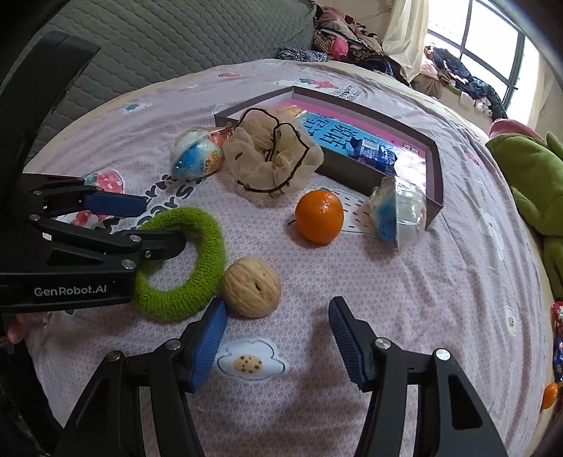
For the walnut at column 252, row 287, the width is 3 cm.
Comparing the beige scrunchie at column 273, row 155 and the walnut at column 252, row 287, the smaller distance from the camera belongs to the walnut.
